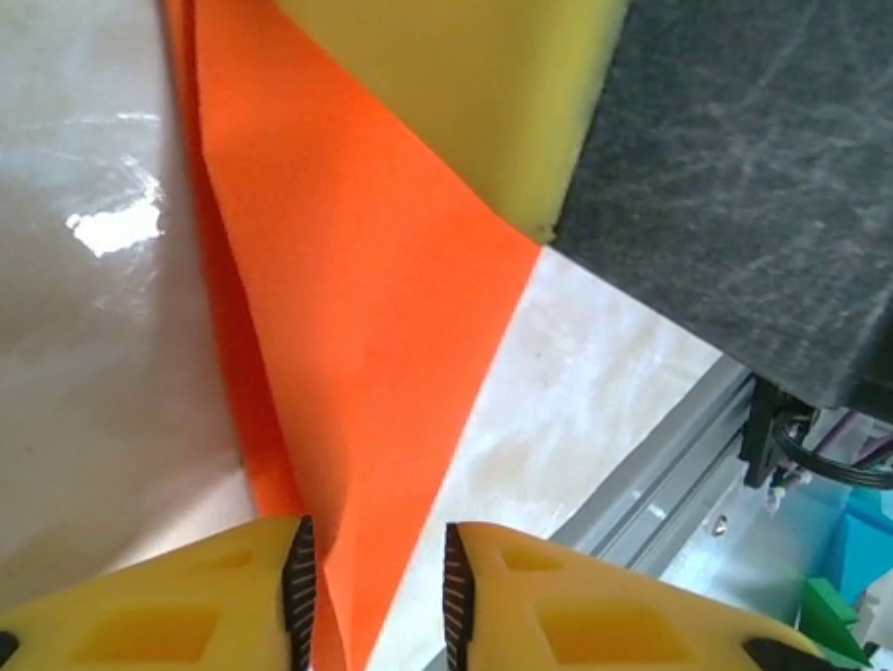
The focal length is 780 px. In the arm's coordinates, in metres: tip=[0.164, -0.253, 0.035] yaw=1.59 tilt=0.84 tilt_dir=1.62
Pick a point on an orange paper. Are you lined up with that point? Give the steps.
Orange paper: at (368, 282)
Spot straight below the gripper: (256, 473)
Error right in the image ≈ 0.020 m
Error up in the image ≈ 0.023 m
Image right, in the arm's axes = (cos(yaw), sin(yaw)) = (cos(1.59), sin(1.59)) = (-0.019, 1.000)
Image up, in the arm's axes = (-sin(yaw), cos(yaw)) = (-1.000, -0.019)
Move = error right × image right + error up × image up = 0.020 × (-0.019, 1.000) + 0.023 × (-1.000, -0.019) = (-0.023, 0.020) m
Target = tip + move = (0.164, -0.253) + (-0.023, 0.020) = (0.141, -0.233) m
Length of the move = √((-0.023)² + 0.020²) = 0.030 m
Lined up (within 0.02 m)? 0.030 ≥ 0.02, so no
